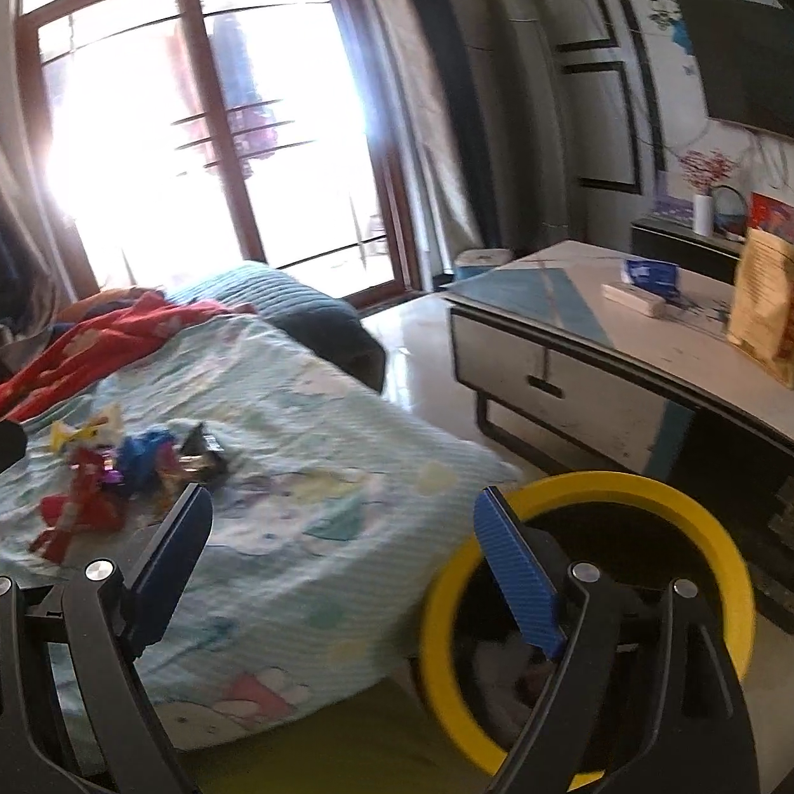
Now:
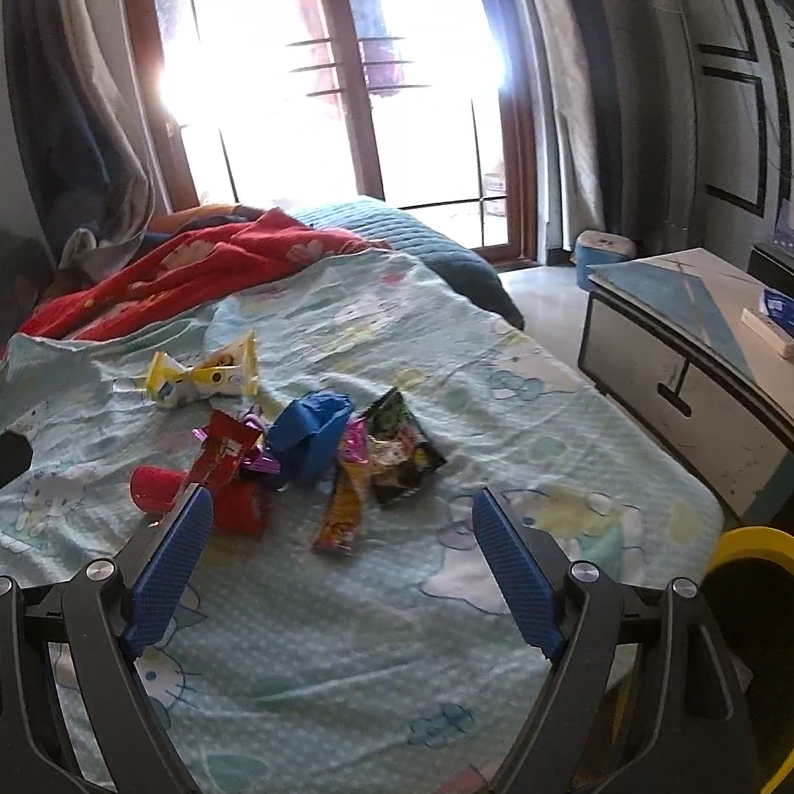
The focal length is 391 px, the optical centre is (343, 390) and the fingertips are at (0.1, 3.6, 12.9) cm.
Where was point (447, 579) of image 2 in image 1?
[222, 536]
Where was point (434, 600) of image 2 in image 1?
[210, 548]
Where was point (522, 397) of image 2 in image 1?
[305, 409]
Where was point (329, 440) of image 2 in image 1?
[148, 457]
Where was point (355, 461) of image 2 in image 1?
[167, 470]
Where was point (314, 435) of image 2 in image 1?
[139, 455]
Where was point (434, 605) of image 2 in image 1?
[210, 552]
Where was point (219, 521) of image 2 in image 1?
[88, 520]
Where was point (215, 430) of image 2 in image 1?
[80, 461]
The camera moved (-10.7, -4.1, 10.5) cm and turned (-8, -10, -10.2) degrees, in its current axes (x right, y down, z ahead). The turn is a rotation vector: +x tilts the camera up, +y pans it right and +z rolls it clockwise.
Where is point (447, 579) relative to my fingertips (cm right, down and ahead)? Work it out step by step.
In image 1: (222, 536)
Lens distortion: too large to triangulate
Depth by eye: about 17.7 cm
Right of the camera: about 5.3 cm
Down from the camera: about 9.7 cm
Offset = (right, down, depth) - fingertips = (5.3, 9.7, 17.7) - (0.1, 3.6, 12.9) = (5.2, 6.1, 4.8) cm
If I closed now, would that point be between the fingertips? no
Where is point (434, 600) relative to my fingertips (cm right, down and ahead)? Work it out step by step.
In image 1: (210, 548)
Lens distortion: too large to triangulate
Depth by eye: about 16.7 cm
Right of the camera: about 4.4 cm
Down from the camera: about 10.2 cm
Offset = (right, down, depth) - fingertips = (4.4, 10.2, 16.7) - (0.1, 3.6, 12.9) = (4.3, 6.6, 3.8) cm
If I closed now, would that point be between the fingertips? no
